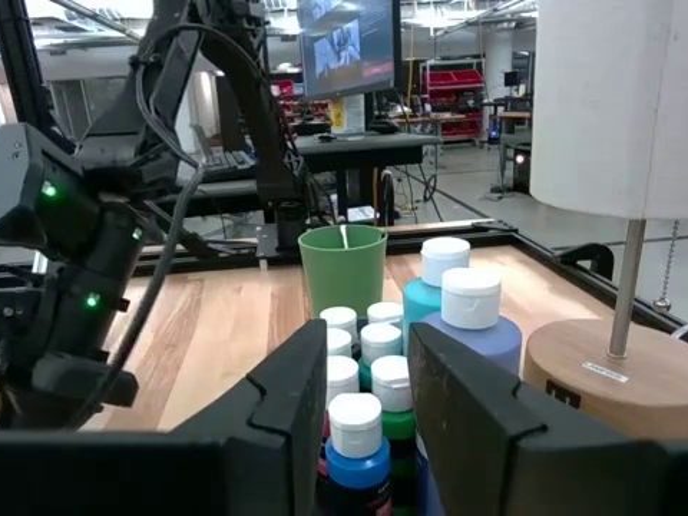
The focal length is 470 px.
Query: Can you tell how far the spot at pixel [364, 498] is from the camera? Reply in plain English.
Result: Relative to the camera, the spot at pixel [364, 498] sits at a depth of 225 millimeters.
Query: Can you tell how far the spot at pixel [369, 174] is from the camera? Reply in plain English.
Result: Relative to the camera, the spot at pixel [369, 174] sits at a depth of 1636 millimeters.
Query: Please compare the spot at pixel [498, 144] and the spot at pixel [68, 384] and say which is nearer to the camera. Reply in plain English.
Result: Between the spot at pixel [68, 384] and the spot at pixel [498, 144], the nearer to the camera turns out to be the spot at pixel [68, 384].
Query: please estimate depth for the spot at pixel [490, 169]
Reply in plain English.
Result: Relative to the camera, the spot at pixel [490, 169] sits at a depth of 4939 millimeters.
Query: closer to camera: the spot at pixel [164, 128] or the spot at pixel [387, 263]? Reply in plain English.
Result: The nearer to the camera, of the spot at pixel [164, 128] and the spot at pixel [387, 263], is the spot at pixel [164, 128].
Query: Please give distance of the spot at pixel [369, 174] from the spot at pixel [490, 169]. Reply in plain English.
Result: The direct distance between the spot at pixel [369, 174] and the spot at pixel [490, 169] works out to 3665 millimeters.
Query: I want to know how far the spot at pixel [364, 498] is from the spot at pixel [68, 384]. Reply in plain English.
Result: The direct distance between the spot at pixel [364, 498] and the spot at pixel [68, 384] works out to 183 millimeters.
